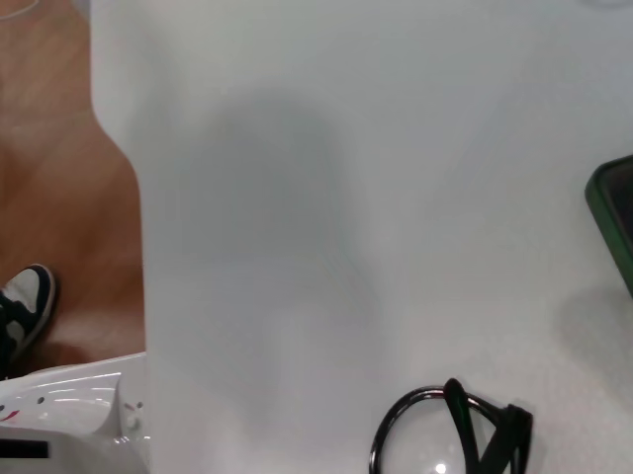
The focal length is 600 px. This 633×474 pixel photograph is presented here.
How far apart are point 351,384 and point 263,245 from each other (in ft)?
0.25

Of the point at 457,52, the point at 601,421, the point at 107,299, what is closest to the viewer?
the point at 601,421

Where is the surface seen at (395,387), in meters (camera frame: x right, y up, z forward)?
(0.031, -0.065, 0.260)

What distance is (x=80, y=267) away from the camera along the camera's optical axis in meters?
1.18

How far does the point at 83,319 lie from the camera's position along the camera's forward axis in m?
1.15

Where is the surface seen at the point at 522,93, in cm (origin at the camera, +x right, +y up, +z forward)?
(9.8, 7.2, 29.7)

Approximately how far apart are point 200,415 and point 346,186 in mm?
126

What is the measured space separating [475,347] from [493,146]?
97mm

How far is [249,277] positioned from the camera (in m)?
0.28

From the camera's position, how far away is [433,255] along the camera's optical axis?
0.28 metres

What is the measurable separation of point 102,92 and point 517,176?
221mm

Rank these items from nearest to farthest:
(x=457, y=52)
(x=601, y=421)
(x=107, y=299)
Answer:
(x=601, y=421) < (x=457, y=52) < (x=107, y=299)

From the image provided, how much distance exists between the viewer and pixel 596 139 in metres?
0.28

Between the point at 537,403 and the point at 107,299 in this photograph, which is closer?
the point at 537,403

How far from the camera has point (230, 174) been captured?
302 mm

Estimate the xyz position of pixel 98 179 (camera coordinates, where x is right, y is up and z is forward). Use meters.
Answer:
(-0.450, 0.119, 1.209)

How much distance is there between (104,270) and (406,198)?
99.5 cm

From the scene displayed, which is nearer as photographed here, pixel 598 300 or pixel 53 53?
pixel 598 300

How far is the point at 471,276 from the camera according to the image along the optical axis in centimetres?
27.2

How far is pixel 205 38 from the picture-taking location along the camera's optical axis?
32.9 cm

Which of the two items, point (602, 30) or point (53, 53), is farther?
point (53, 53)

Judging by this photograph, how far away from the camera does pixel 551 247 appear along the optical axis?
0.27 meters

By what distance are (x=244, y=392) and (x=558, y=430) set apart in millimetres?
133
